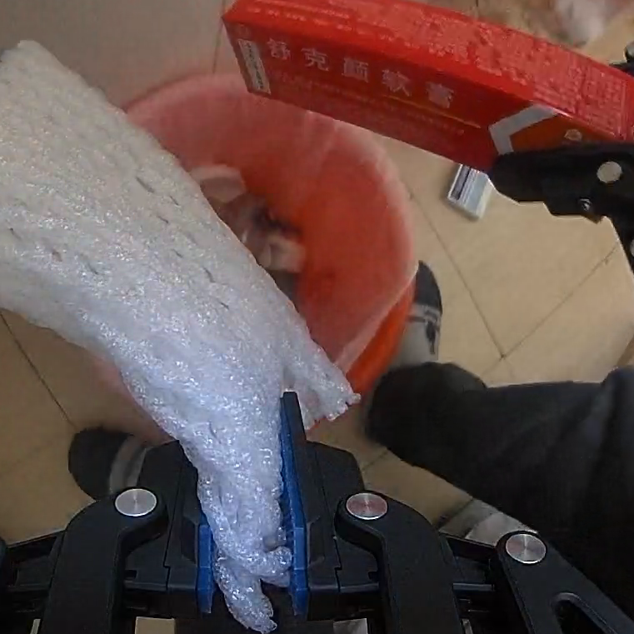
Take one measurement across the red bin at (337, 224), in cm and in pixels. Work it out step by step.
True size ≈ 27.2 cm
Edge pixels: (207, 76), (407, 317)
Apparent size = √((407 - 207)² + (317 - 76)²) = 313 px
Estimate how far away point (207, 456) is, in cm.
9.1
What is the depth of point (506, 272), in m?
0.74
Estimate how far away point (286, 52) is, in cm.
15.5
